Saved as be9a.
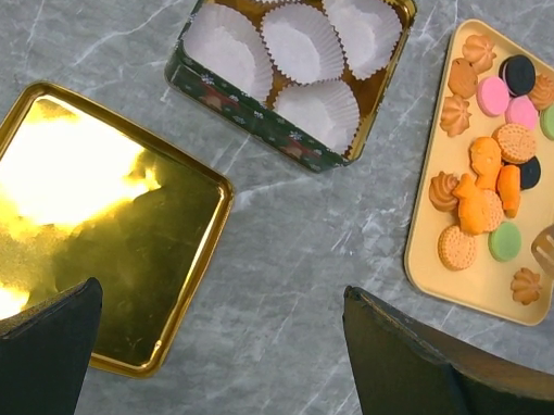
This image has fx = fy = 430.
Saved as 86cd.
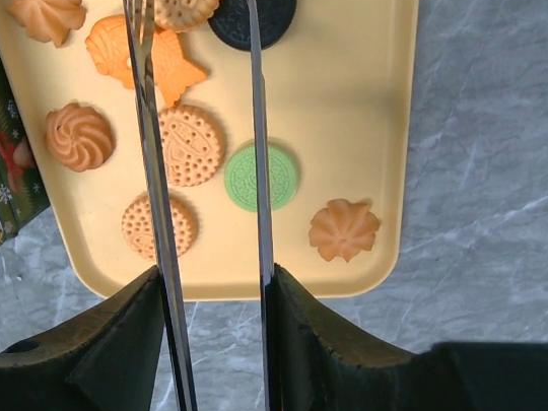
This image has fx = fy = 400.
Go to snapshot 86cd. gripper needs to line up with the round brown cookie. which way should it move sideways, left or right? left
